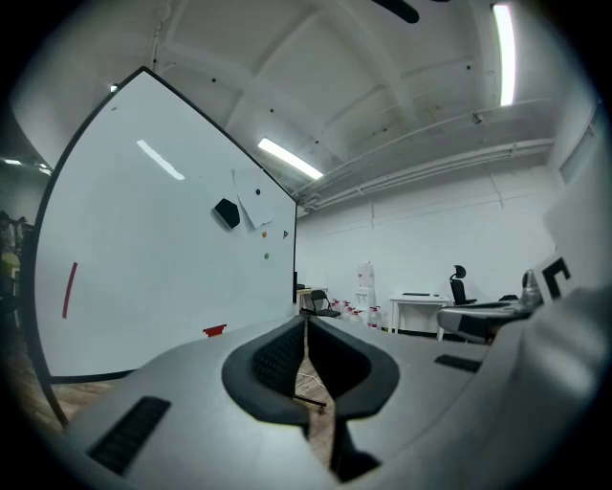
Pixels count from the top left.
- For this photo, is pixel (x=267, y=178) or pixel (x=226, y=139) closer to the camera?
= pixel (x=226, y=139)
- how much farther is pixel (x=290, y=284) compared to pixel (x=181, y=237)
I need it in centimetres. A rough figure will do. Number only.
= 67
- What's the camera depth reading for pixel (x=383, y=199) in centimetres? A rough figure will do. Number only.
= 291
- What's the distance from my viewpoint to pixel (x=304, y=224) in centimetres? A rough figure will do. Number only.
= 469
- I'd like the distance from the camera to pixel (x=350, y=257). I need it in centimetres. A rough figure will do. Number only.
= 329
